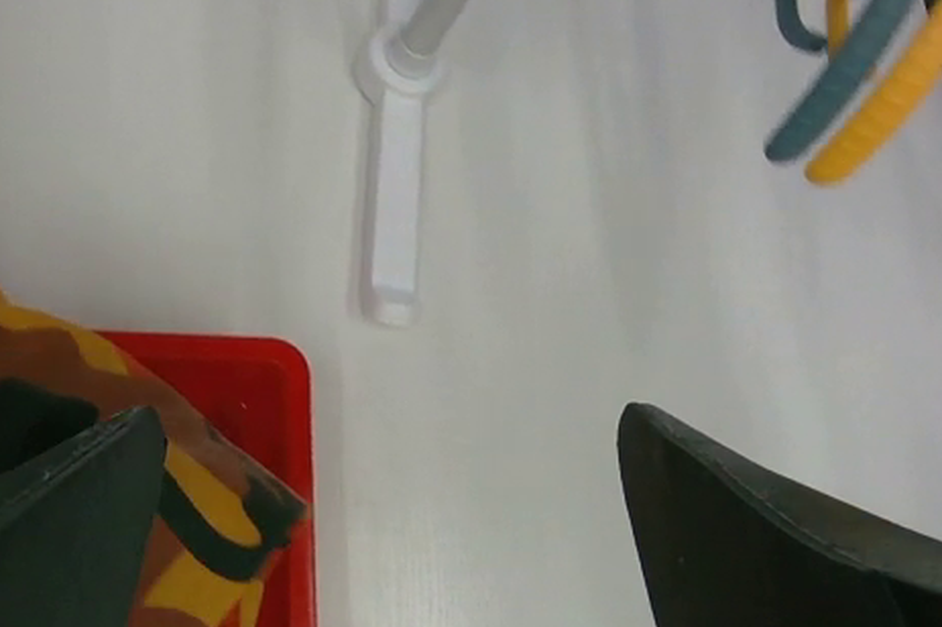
> How far is the fingertip position from the red crate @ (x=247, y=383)?
a: 37.1 cm
b: 26.1 cm
c: 52.7 cm
d: 74.9 cm
b
